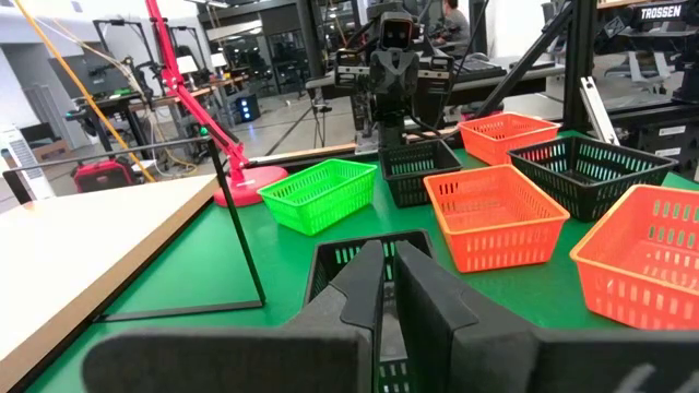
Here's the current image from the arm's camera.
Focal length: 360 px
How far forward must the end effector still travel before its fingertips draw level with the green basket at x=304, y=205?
35.1 centimeters
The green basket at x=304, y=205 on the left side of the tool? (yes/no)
Yes
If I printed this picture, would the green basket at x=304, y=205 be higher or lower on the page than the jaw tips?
Higher
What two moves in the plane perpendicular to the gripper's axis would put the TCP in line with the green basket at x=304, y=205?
7.7 centimeters to the left; 11.6 centimeters down
